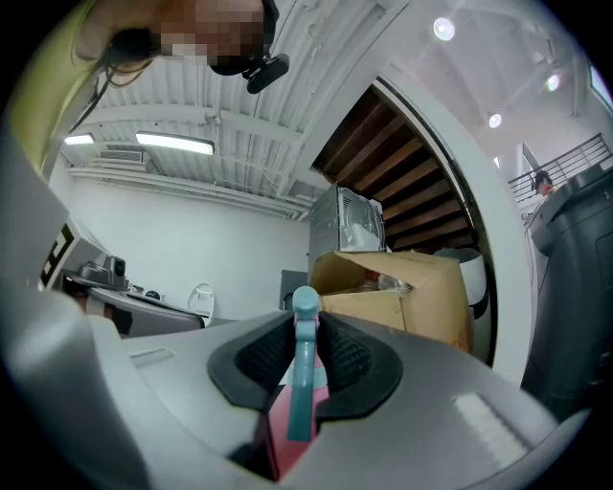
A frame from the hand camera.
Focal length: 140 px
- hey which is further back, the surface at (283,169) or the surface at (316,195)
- the surface at (316,195)
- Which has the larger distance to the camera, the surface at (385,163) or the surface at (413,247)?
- the surface at (413,247)
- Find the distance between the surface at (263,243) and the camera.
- 2.67 meters
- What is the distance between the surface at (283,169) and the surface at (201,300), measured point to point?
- 2.46 meters
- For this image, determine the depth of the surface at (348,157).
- 1.63 meters
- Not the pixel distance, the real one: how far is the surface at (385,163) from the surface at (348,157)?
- 0.47 meters
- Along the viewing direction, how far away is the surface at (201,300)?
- 1.87 meters
